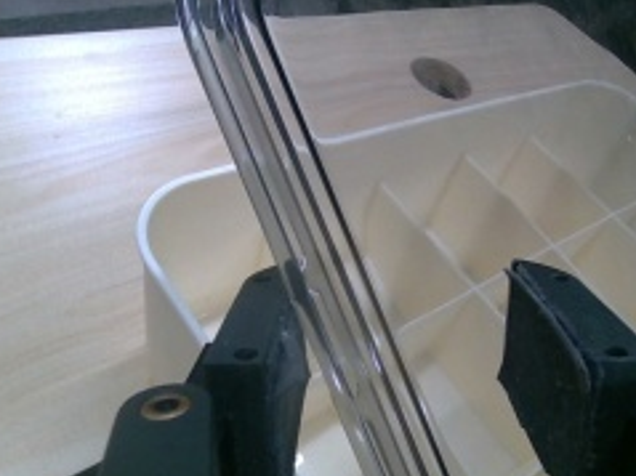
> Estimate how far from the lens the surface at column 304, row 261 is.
8.6 centimeters.
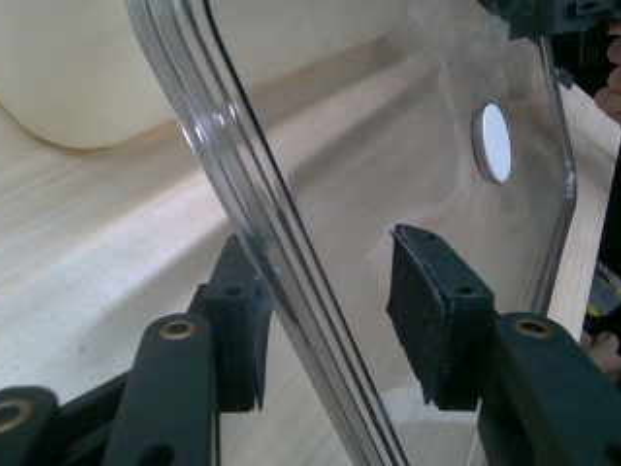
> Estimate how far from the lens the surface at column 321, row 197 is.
20.1 centimeters.
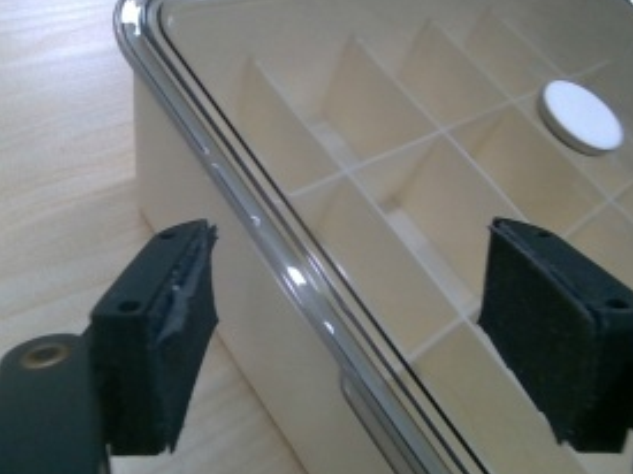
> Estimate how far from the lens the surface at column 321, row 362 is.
12.5 centimeters.
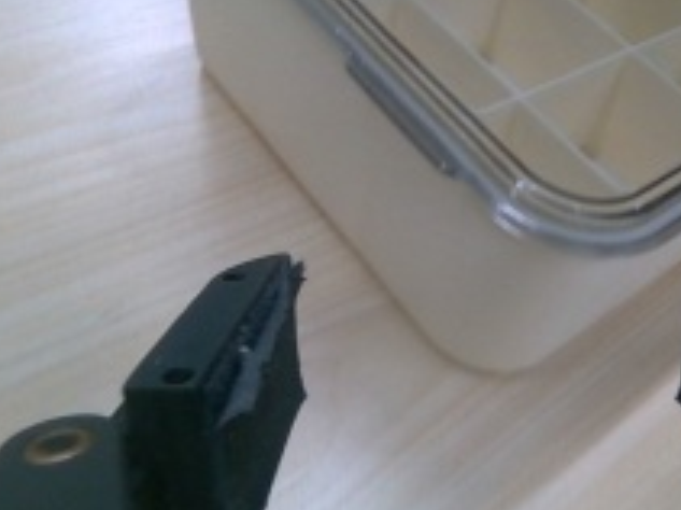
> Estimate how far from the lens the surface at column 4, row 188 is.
23.4 centimeters.
